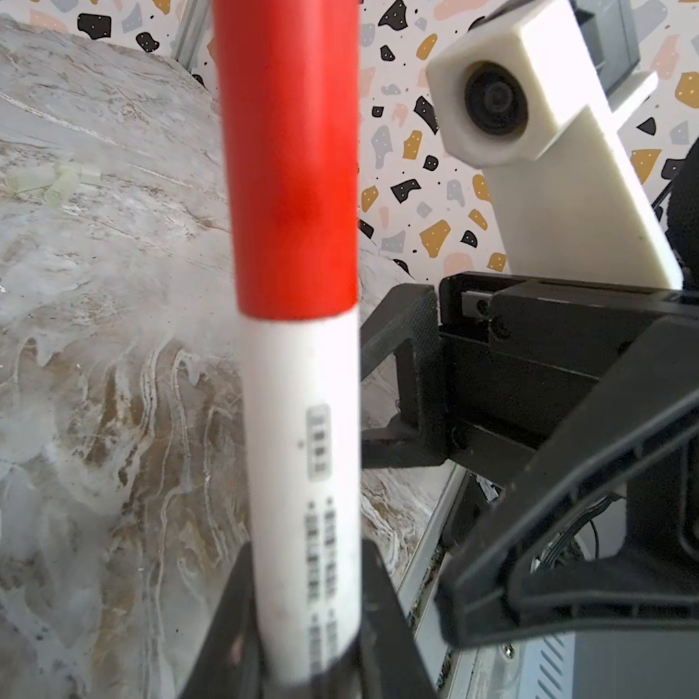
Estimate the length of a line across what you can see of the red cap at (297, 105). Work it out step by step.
Real span: about 1.5 cm
Opposite edges: (221, 105), (358, 105)
Span in the image = 358 - 221 = 137 px
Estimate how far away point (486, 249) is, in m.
0.684
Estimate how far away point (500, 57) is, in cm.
11.3
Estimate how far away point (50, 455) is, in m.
0.243
